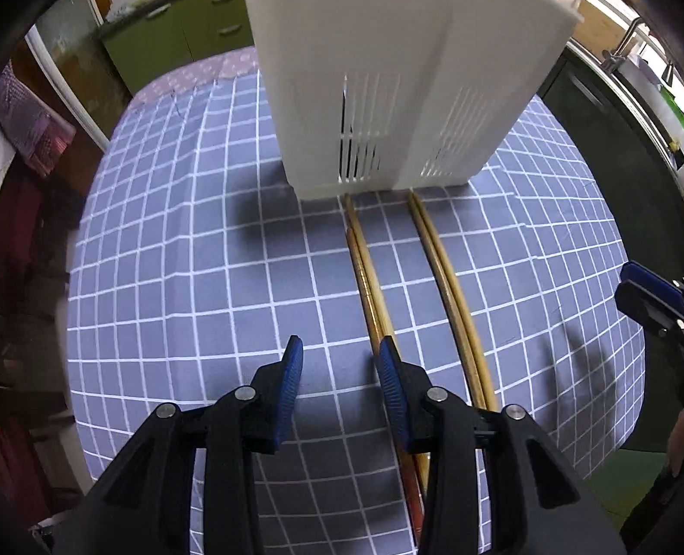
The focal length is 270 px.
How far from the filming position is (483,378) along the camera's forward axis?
141 mm

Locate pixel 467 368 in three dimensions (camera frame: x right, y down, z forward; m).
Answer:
(0.078, 0.056, 0.145)

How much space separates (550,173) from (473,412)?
26.9cm

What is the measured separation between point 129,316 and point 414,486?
0.736ft

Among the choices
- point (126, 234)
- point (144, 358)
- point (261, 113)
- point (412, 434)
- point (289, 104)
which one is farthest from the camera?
point (261, 113)

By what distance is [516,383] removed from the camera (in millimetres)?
142

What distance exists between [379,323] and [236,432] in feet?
0.339

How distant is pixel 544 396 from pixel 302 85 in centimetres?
23.7

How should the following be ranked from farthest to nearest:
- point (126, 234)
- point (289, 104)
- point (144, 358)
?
1. point (126, 234)
2. point (144, 358)
3. point (289, 104)

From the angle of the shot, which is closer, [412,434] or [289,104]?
[412,434]

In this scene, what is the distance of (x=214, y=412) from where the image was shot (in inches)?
2.66

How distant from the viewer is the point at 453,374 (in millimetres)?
144

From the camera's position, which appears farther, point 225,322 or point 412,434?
point 225,322

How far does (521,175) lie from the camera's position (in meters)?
0.193

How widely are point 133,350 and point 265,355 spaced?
0.103 metres

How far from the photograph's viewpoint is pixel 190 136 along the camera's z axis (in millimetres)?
193

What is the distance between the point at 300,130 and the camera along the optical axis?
0.109 meters

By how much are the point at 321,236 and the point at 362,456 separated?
138 mm

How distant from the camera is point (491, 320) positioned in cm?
15.4

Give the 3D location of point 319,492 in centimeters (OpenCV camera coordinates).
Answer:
(-1.3, 12.9, 12.1)

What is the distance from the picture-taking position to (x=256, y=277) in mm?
158

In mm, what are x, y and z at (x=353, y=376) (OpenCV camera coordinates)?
(7, 56, 143)

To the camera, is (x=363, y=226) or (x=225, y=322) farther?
(x=363, y=226)
